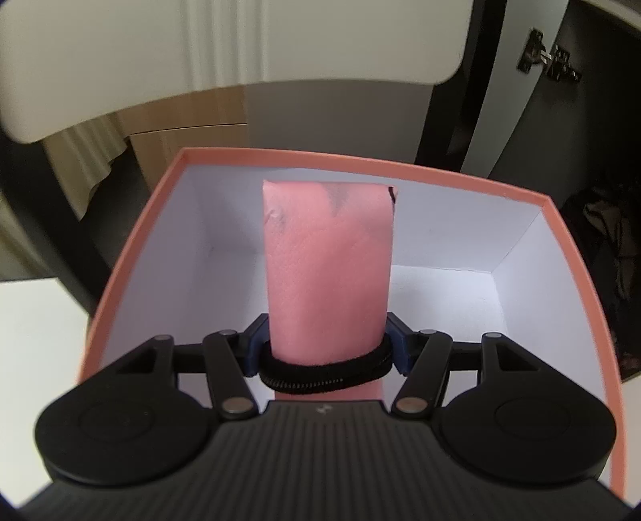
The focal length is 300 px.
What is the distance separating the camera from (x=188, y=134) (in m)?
0.617

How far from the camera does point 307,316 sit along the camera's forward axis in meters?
0.095

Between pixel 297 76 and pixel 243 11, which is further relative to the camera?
pixel 297 76

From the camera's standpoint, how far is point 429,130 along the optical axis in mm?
210

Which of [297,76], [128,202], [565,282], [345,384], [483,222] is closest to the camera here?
[345,384]

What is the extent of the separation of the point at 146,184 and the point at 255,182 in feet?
2.339

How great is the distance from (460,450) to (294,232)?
0.072 meters

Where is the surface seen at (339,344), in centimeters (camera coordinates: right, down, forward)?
(0.5, 3.3, 9.9)

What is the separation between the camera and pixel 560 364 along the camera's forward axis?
6.55 inches

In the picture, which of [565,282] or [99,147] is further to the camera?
[99,147]

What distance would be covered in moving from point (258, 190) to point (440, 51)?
15.9 cm

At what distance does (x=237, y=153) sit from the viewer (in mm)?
189

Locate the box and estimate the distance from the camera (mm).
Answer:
(561, 225), 187 mm

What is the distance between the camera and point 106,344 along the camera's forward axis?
0.107m

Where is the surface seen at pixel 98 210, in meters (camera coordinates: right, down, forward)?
(-0.628, -0.104, 0.644)

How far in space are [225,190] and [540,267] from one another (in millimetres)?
271

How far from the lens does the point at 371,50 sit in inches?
5.25

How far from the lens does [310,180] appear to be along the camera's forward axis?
0.671ft

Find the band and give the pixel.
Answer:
[327,367]

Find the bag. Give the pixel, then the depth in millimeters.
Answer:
[327,257], 92 millimeters
